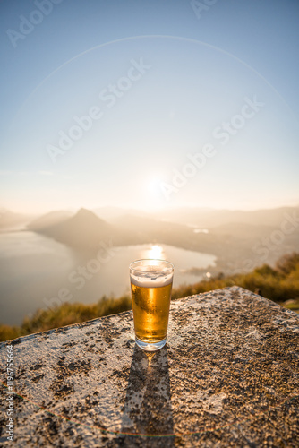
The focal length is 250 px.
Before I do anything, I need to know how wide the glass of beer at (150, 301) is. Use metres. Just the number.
0.07
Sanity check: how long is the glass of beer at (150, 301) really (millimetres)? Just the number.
158
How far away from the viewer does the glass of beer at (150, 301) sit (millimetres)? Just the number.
437
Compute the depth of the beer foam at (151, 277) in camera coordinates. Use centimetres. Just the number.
43
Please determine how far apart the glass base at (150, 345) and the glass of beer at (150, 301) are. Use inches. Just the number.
3
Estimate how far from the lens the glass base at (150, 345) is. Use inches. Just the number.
17
